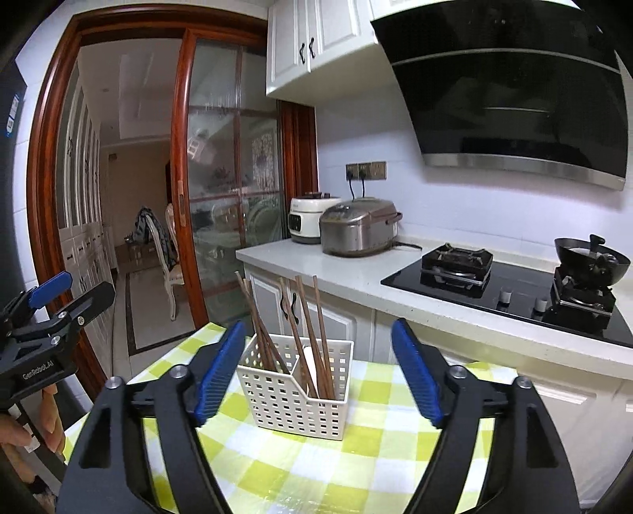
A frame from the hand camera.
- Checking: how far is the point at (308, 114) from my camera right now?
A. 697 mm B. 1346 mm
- B.
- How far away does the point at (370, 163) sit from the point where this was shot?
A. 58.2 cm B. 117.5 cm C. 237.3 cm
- B.
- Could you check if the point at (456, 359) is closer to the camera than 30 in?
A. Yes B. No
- A.
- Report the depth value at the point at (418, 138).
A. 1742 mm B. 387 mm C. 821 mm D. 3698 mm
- C.
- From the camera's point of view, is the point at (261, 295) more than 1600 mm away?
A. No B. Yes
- A.
